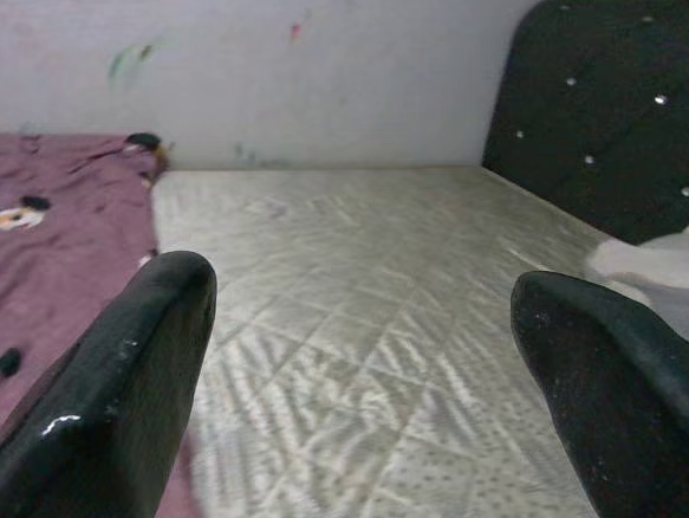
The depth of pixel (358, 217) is 115.8 centimetres.
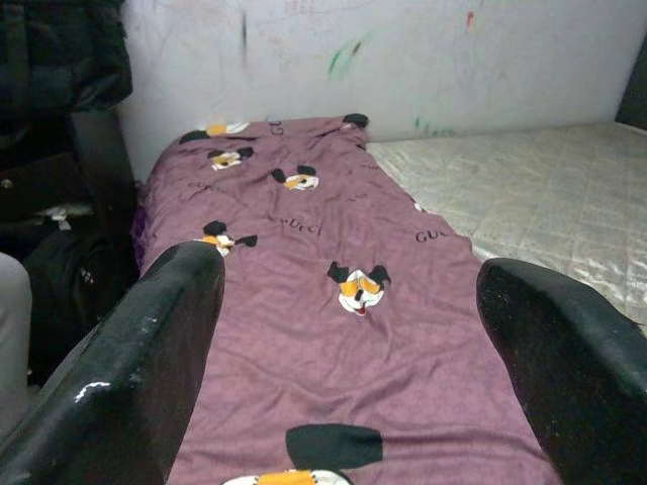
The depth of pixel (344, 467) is 43.2 centimetres.
